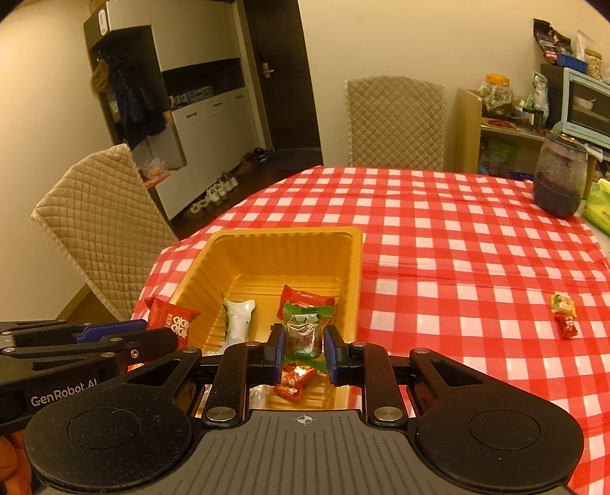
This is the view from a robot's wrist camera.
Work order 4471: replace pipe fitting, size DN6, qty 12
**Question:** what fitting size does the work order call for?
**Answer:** DN6

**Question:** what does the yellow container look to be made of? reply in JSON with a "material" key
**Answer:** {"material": "plastic"}

**Question:** Please report the distance between the lens and pixel [339, 146]. [millimetres] A rough figure will do. Answer in a sentence.
**Answer:** It's about 1463 mm away.

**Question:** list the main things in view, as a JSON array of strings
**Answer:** ["gripper", "tray", "wrapped snacks", "table", "tablecloth", "chairs", "jar", "door", "cabinet", "shoes"]

**Question:** How far away from the viewer does the small red candy near [296, 379] sit? [millimetres] A rough figure will do. Answer in a sentence.
**Answer:** I'd say 270 mm.

**Question:** Can you see whether the yellow plastic tray near [263, 247] or pixel [176, 231] is farther from the camera? Answer in a sentence.
**Answer:** Pixel [176, 231] lies farther out.

**Question:** What's the length of the vector from the small red candy near [296, 379] to pixel [176, 231]? [millimetres] A rough figure will do. Tell me briefly.
**Answer:** Looks like 2217 mm.

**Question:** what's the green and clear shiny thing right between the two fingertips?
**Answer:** It's a small wrapped snack or candy packet.

